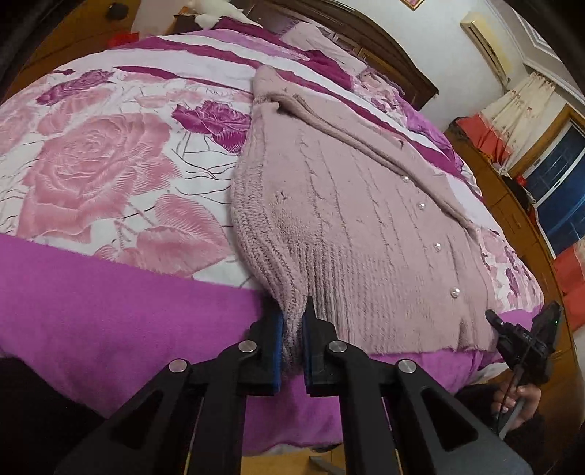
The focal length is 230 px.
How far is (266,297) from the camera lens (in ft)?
0.360

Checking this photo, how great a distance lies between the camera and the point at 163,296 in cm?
8.7

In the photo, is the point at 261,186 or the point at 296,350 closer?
the point at 296,350

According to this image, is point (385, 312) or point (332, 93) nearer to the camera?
point (385, 312)

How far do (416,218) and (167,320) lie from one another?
0.857ft

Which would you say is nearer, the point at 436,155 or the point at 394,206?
the point at 394,206

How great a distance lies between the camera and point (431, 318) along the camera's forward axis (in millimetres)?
159

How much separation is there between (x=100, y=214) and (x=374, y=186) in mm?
235

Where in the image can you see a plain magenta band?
(110, 311)

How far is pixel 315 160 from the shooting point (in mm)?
189

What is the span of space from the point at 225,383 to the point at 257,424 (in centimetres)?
5.0

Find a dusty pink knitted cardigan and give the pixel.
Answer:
[347, 219]

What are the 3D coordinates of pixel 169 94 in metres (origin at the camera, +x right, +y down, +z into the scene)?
(-0.126, -0.154, 0.166)

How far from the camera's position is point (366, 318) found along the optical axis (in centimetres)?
12.6

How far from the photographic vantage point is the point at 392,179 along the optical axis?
264 mm

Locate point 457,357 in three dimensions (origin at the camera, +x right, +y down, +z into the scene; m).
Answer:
(0.170, 0.117, 0.163)

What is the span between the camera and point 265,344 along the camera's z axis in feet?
0.257

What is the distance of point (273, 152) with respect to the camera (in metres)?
0.165

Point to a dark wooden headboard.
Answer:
(366, 44)

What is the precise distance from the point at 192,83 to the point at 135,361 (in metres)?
0.288
